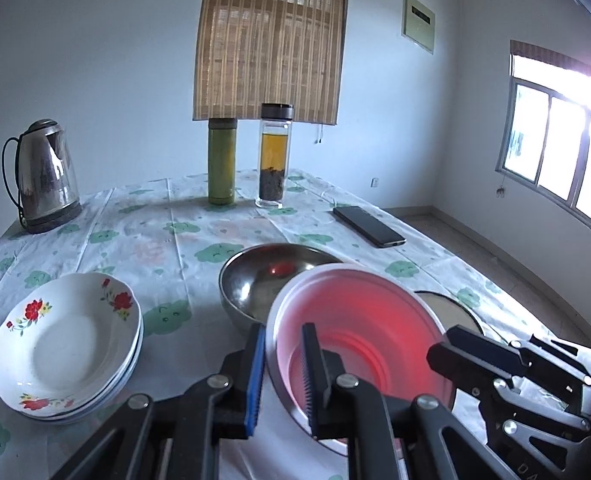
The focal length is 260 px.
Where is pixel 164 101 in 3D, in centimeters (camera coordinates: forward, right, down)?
(139.9, -83.9, -93.6)

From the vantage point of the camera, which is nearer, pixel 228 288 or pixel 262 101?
pixel 228 288

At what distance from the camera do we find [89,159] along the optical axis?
1.292 metres

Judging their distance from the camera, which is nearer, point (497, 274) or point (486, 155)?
point (497, 274)

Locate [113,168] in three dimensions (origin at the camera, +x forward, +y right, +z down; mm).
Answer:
(1416, -1210, -519)

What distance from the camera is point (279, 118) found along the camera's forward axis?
46.7 cm

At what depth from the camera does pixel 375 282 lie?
6.44 inches

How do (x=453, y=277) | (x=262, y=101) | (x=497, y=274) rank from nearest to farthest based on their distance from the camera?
(x=453, y=277)
(x=262, y=101)
(x=497, y=274)

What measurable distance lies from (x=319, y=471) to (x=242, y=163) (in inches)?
77.43

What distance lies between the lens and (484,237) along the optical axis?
8.564ft

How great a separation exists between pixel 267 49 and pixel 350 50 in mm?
758

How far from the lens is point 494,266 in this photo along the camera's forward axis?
2.217 meters

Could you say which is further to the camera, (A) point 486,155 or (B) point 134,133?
(A) point 486,155

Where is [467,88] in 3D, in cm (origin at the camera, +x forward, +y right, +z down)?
(235.8, 216.6, -197.0)

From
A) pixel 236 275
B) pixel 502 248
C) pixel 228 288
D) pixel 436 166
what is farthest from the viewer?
pixel 436 166

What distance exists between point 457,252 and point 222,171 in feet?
8.555

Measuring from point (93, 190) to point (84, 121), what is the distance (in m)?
0.499

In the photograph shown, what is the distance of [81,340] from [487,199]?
11.502ft

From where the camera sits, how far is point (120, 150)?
1391mm

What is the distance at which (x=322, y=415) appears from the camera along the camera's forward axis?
0.064m

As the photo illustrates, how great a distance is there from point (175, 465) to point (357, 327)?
0.146 metres

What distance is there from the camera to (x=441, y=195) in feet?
10.126

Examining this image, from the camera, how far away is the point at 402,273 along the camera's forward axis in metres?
0.375
